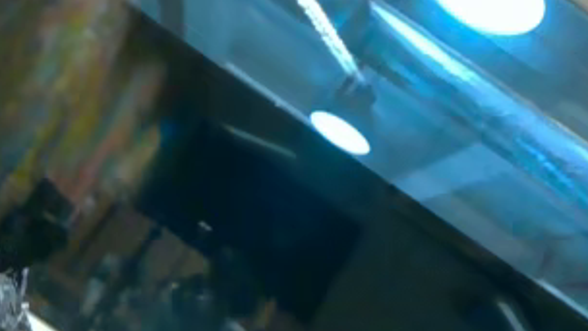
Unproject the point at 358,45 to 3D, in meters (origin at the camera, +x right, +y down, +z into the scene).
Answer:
(0.111, -0.205, 1.052)

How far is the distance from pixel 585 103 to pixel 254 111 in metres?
0.528

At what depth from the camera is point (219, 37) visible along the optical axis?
41.19 inches

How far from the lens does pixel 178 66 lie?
1.027 metres

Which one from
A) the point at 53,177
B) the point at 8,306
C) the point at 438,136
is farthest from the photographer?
the point at 438,136

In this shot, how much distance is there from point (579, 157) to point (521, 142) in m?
0.100

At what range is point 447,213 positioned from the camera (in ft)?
3.429

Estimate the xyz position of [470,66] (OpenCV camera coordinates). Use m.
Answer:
(0.299, -0.166, 1.034)

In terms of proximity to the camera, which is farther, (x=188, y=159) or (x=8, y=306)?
(x=188, y=159)

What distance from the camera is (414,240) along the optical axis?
1041mm

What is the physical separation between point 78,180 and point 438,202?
57.0 centimetres

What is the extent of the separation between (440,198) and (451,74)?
0.681ft

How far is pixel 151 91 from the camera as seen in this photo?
101.4cm

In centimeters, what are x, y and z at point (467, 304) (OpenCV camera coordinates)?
(28.1, 22.2, 103.5)

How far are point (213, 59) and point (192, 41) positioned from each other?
0.046 m

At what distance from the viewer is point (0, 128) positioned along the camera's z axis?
95.6 centimetres

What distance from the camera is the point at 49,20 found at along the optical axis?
3.295ft

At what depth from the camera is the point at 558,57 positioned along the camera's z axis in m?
0.936

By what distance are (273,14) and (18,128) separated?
44.3cm

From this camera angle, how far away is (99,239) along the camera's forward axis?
955 millimetres

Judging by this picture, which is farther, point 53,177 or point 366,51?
point 366,51

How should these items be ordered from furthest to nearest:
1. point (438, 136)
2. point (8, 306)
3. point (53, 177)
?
point (438, 136) → point (53, 177) → point (8, 306)

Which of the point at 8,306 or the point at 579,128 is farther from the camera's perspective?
the point at 579,128
